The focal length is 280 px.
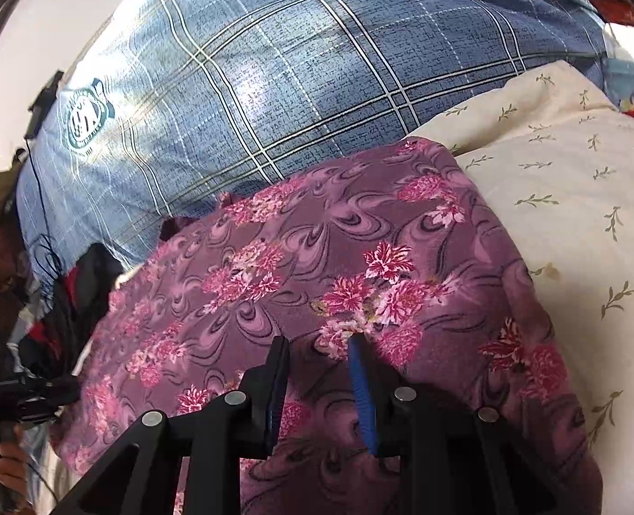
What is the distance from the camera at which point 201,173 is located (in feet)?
0.976

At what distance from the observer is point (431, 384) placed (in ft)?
0.274

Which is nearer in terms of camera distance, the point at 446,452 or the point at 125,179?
the point at 446,452

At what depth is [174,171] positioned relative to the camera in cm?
30.0

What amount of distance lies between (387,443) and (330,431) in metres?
0.035

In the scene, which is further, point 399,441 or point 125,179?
point 125,179

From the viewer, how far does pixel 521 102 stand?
0.181 metres

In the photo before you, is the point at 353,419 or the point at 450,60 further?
the point at 450,60

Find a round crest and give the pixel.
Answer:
(86, 120)

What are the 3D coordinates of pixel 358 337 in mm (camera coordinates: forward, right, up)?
(108, 16, -32)

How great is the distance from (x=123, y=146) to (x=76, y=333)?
12.62 inches

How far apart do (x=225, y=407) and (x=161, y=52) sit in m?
0.369

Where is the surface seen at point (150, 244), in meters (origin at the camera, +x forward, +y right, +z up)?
(0.350, -0.237, 0.021)

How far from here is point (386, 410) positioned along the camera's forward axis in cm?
6.9

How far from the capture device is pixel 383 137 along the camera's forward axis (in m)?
0.251

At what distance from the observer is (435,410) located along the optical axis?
0.063 metres

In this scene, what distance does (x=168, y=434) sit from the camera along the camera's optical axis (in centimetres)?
5.8

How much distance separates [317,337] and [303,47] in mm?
259
